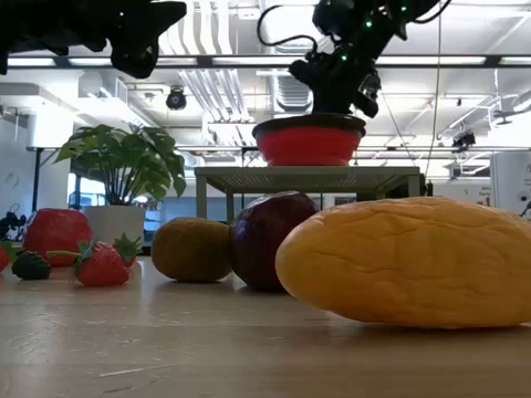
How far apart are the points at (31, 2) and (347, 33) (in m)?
0.429
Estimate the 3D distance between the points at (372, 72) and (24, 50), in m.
0.461
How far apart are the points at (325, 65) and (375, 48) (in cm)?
8.3
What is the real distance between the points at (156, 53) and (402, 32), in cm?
35.0
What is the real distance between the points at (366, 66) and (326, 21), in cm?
10.4
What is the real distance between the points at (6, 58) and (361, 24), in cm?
46.0
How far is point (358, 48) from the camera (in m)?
0.554
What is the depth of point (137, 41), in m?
0.359
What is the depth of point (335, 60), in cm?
60.0
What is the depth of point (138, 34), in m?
0.359
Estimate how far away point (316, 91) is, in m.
0.542
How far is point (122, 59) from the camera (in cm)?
39.9
